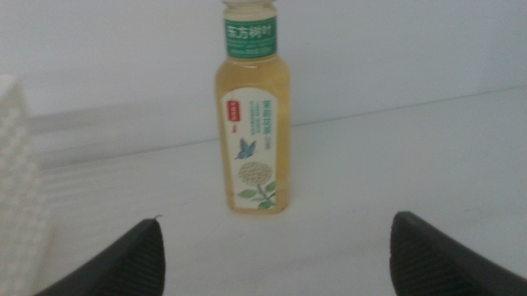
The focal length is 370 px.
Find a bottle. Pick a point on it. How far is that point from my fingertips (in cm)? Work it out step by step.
Where the fingertips would meet: at (276, 245), depth ≈ 11.9 cm
Bottle: at (253, 72), depth ≈ 27.5 cm
Forward = object depth − fingertip depth = 27.5 − 11.9 = 15.6 cm
Right of the fingertips ≈ -1.2 cm
Down from the fingertips ≈ -8.7 cm
Straight-line distance = √(forward² + right² + down²) = √(15.6² + (-1.2)² + (-8.7)²) = 17.9 cm
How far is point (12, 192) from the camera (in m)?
0.251
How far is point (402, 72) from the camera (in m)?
0.494
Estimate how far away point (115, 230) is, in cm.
34.9
